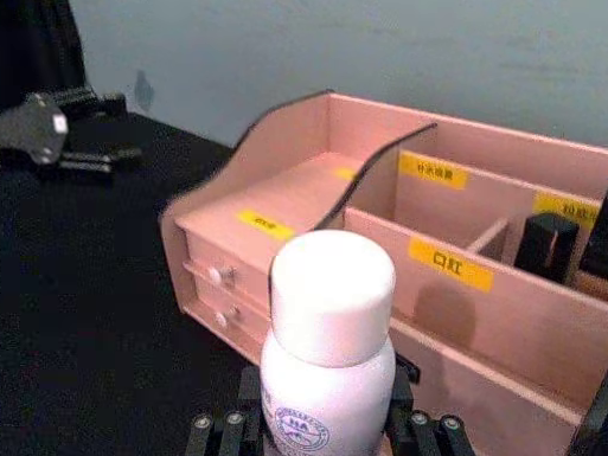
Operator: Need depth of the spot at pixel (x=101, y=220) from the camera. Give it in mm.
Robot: 506
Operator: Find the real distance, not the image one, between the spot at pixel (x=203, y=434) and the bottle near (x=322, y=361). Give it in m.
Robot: 0.042
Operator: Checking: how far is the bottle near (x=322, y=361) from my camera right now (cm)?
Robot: 12.2
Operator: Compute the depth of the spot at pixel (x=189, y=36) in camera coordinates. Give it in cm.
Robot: 66.5
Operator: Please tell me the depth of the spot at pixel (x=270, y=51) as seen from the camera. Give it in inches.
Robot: 22.3
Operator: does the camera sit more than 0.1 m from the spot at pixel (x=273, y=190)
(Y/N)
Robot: Y.
